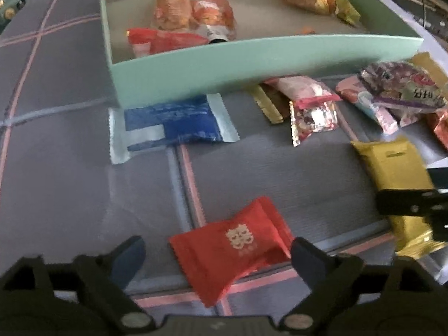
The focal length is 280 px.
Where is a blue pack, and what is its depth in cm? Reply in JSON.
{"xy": [200, 118], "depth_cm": 21.3}
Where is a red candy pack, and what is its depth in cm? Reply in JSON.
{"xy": [214, 254], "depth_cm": 16.0}
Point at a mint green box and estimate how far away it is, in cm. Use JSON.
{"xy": [227, 66], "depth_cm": 21.4}
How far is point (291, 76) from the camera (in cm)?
25.1
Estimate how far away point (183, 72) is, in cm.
20.4
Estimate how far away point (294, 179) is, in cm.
20.5
